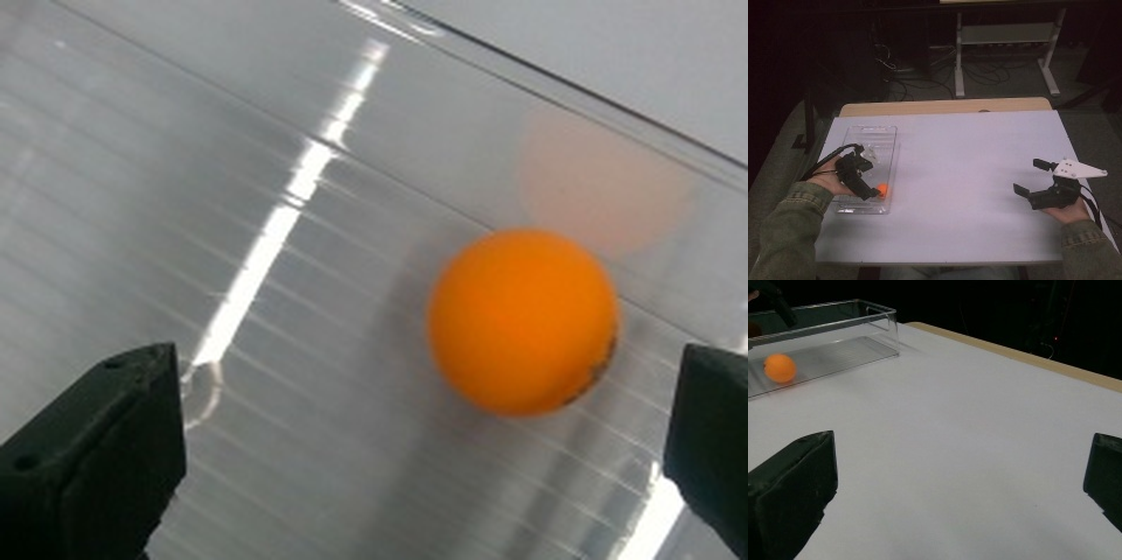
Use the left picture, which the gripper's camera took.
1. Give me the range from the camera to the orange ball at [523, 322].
118 millimetres
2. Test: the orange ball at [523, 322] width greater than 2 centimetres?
Yes
